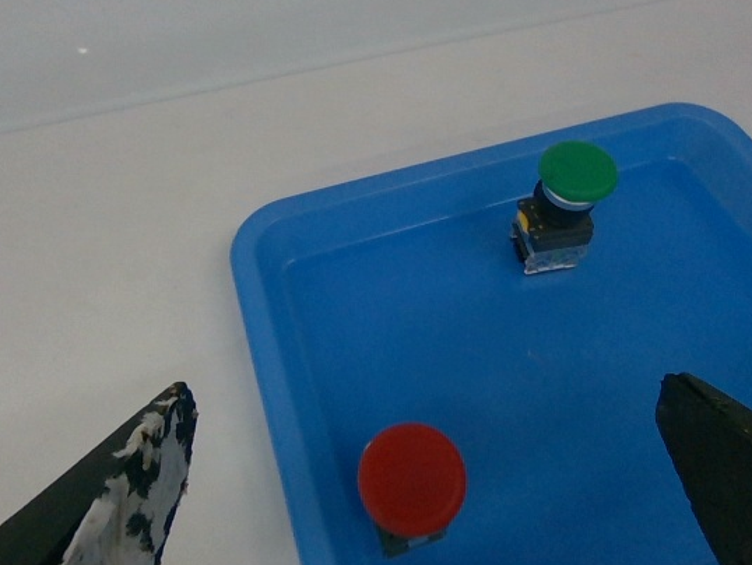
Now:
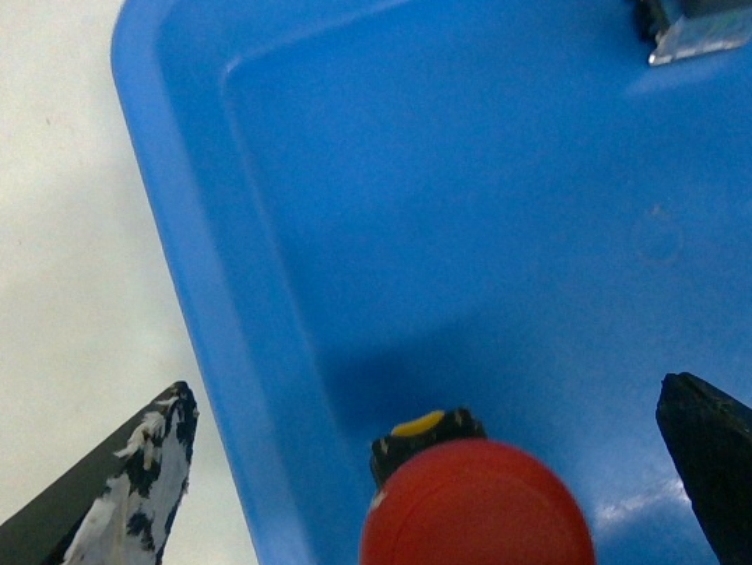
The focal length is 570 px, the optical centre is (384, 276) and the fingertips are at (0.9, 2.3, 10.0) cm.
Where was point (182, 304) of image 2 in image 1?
[260, 382]
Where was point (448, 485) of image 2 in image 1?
[404, 439]
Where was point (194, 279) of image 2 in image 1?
[267, 369]
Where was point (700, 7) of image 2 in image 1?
[540, 246]
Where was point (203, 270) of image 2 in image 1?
[272, 364]
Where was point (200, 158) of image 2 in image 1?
[273, 302]
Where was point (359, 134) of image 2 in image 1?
[360, 303]
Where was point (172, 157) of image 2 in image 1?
[260, 303]
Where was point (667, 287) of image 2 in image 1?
[538, 397]
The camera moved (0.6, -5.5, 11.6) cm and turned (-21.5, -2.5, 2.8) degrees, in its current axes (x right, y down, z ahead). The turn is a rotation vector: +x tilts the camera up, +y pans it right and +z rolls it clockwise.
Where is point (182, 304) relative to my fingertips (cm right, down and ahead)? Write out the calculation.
In image 1: (260, 382)
Lens distortion: small
With the camera's turn undone = (260, 382) rotated by (21.5, 2.5, -2.8) degrees = (286, 171)
Shift in y = 171 - 304 = -133 px
Pixels from centre = 171 - 276 = -105 px
Depth = (focal length · move down - pixels from centre · move ahead) / shift = (570 · (-5.5) - (-105) · 11.6) / (-133) = (-3135 - (-1218)) / (-133) = -1917 / (-133) = 14.4 cm
Right of the camera = (x - centre x) · depth / focal length = (182 - 384) · 14.4 / 570 = -5.1 cm
Down from the camera = (y - centre y) · depth / focal length = (304 - 276) · 14.4 / 570 = 0.7 cm
From the fingertips = (right, down, depth) - fingertips = (-5.1, 0.7, 14.4) - (0.9, 2.3, 10.0) = (-6.0, -1.6, 4.4) cm
Between the fingers? no
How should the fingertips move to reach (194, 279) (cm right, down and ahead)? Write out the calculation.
In image 1: (267, 369)
Lens distortion: small
With the camera's turn undone = (267, 369) rotated by (21.5, 2.5, -2.8) degrees = (292, 158)
Shift in y = 158 - 279 = -121 px
Pixels from centre = 158 - 276 = -118 px
Depth = (focal length · move down - pixels from centre · move ahead) / shift = (570 · (-5.5) - (-118) · 11.6) / (-121) = (-3135 - (-1368.8)) / (-121) = -1766.2 / (-121) = 14.6 cm
Right of the camera = (x - centre x) · depth / focal length = (194 - 384) · 14.6 / 570 = -4.9 cm
Down from the camera = (y - centre y) · depth / focal length = (279 - 276) · 14.6 / 570 = 0.1 cm
From the fingertips = (right, down, depth) - fingertips = (-4.9, 0.1, 14.6) - (0.9, 2.3, 10.0) = (-5.8, -2.2, 4.6) cm
Between the fingers? no
